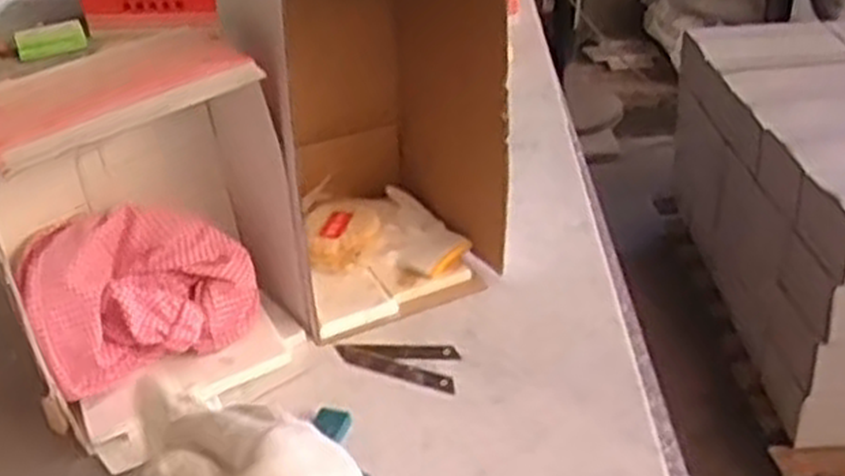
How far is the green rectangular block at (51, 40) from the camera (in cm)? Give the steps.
Edge pixels: (15, 48), (86, 34)
Real size ≈ 10.6 cm
Apparent size = √((86 - 15)² + (48 - 34)²) = 72 px
Focal length ≈ 920 px
Depth = focal length · real size / apparent size = 920 · 10.6 / 72 = 135.4 cm
